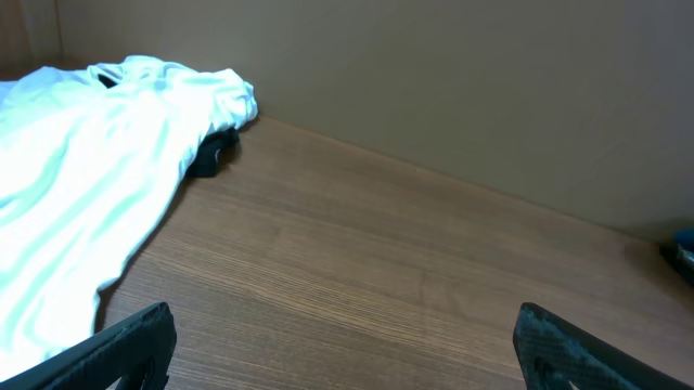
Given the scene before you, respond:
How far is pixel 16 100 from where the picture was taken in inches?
15.65

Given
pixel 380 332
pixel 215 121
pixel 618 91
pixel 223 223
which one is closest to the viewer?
pixel 380 332

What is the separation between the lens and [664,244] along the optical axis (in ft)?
2.120

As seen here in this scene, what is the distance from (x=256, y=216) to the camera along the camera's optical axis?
1.269 feet

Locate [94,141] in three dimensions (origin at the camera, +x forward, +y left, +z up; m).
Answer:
(0.365, 0.265, 0.057)

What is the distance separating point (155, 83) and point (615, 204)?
0.774 metres

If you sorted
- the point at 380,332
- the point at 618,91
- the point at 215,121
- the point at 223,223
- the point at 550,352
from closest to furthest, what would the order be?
1. the point at 550,352
2. the point at 380,332
3. the point at 223,223
4. the point at 215,121
5. the point at 618,91

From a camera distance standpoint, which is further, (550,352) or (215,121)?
(215,121)

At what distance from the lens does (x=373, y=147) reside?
2.062ft

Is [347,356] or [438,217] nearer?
[347,356]

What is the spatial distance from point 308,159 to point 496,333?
33.4cm

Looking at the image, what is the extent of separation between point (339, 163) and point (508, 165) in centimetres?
29.8

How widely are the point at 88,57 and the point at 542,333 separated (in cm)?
77.6

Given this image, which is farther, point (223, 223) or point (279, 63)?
point (279, 63)

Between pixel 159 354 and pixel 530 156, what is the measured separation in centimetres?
63.3

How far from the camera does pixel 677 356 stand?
39.8 cm

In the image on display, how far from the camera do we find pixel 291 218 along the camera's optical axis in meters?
0.402

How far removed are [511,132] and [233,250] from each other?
478mm

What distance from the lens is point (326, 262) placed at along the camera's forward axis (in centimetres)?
35.9

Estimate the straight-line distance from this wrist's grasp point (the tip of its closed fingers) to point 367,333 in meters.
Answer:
0.224

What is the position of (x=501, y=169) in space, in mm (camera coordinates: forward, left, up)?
(618, -270, 47)

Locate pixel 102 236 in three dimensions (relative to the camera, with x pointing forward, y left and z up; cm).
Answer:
(29.8, 21.0, -3.5)

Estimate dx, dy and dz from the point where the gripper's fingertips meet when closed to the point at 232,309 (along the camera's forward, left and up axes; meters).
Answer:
(0.187, 0.092, -0.058)

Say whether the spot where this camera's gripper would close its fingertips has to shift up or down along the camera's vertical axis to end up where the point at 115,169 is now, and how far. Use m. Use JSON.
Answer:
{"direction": "up", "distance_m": 0.060}

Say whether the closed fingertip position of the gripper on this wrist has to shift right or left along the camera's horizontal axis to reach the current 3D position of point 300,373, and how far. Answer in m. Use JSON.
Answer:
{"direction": "left", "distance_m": 0.033}

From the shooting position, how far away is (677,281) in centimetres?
55.6

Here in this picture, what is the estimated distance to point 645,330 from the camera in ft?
1.383
